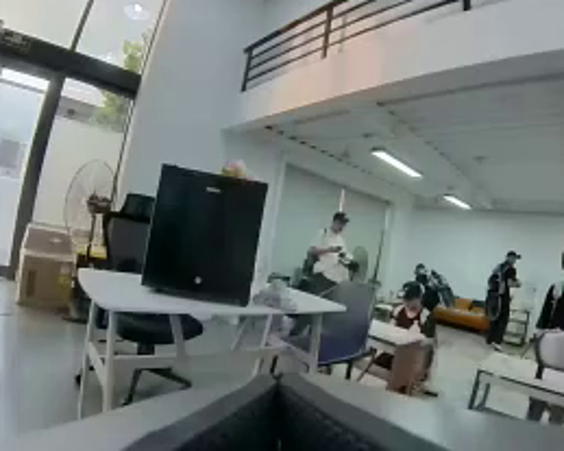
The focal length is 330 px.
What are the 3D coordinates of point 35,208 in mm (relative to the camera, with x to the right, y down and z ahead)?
(-2833, -190, 3257)

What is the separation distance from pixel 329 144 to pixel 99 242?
139.85 inches

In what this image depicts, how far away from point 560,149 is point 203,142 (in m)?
4.54

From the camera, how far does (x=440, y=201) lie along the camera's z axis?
618.2cm

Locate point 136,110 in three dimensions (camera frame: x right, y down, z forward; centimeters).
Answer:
(-181.4, -143.5, 375.0)

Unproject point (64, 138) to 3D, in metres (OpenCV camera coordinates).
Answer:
(-2.589, -1.030, 3.408)

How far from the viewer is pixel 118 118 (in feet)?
12.50

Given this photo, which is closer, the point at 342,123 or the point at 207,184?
the point at 207,184

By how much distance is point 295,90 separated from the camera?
3433 millimetres

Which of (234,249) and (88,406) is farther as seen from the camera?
(88,406)

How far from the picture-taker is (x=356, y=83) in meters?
2.79

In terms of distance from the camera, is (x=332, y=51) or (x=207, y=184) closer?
(x=207, y=184)

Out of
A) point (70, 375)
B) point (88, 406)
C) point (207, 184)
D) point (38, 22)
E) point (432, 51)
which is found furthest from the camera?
point (38, 22)

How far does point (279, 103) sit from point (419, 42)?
1706 mm

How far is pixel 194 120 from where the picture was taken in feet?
13.92

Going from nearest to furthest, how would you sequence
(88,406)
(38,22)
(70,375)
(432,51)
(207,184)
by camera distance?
(207,184), (88,406), (70,375), (432,51), (38,22)

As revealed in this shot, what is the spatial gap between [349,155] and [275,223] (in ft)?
5.29

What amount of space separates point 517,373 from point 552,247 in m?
4.86

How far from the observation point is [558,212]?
494.0 centimetres

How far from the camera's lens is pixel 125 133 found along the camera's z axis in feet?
12.62

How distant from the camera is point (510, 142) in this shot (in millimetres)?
3423

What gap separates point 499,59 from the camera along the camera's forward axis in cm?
186.3

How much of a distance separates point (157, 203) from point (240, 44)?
4283 millimetres
